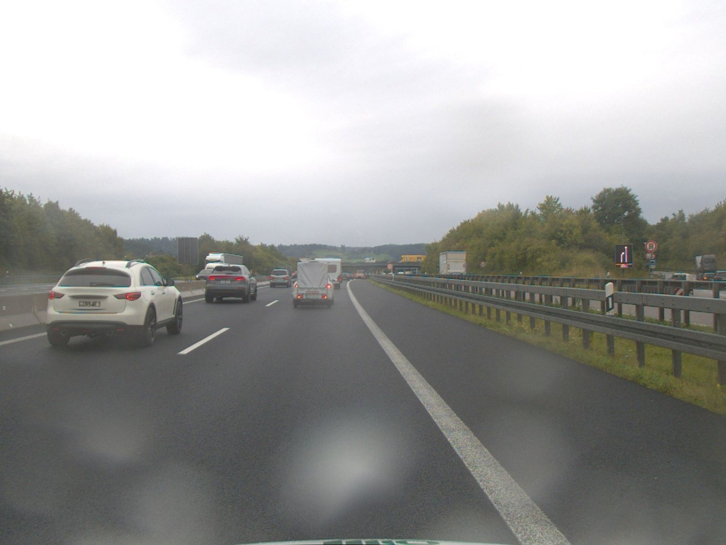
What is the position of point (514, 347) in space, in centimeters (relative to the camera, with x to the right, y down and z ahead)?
(300, 143, 1467)

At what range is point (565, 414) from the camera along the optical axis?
26.3 feet

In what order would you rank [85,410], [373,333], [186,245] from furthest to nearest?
1. [186,245]
2. [373,333]
3. [85,410]

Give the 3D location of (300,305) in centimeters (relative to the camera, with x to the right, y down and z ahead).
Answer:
(-256, 129, 2964)

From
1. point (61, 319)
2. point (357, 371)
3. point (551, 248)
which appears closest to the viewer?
point (357, 371)

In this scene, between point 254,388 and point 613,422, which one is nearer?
point 613,422

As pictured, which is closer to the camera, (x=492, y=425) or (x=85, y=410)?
(x=492, y=425)

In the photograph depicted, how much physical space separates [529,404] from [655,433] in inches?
63.6

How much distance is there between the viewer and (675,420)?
7835mm

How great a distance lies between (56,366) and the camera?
11284 millimetres

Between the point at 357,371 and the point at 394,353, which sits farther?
the point at 394,353

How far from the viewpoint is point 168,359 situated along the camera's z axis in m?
12.4

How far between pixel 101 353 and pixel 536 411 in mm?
8291

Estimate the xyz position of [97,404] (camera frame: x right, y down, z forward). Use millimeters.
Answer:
(-3014, 1426, 8245)

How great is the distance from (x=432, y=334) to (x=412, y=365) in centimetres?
599

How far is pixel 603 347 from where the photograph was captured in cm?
1547

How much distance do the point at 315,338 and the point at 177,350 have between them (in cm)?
376

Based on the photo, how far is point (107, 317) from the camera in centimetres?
1299

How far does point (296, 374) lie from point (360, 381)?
43.4 inches

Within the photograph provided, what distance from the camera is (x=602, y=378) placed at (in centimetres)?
1077

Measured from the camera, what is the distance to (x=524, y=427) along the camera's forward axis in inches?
289

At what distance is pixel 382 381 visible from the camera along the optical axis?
33.2 feet

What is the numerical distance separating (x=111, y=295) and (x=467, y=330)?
966 centimetres
